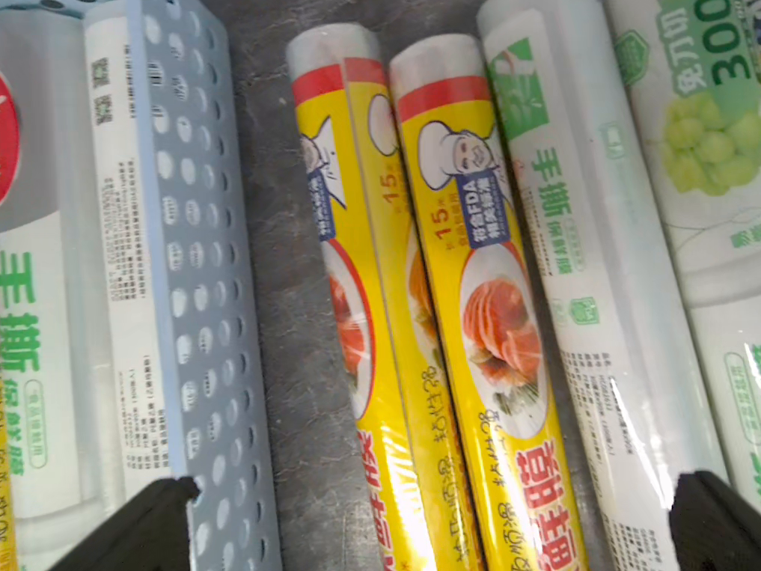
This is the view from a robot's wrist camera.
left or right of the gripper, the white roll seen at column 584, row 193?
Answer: right
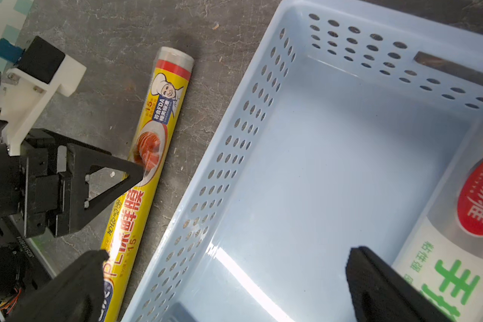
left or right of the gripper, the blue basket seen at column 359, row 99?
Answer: right
